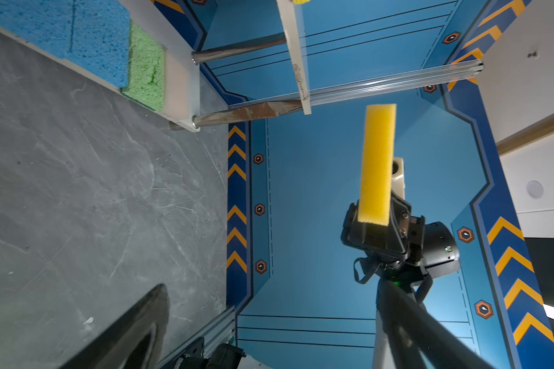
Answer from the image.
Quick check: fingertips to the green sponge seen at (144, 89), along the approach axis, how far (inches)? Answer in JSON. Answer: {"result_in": 12.7}
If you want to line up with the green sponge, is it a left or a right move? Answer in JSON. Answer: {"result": "left"}
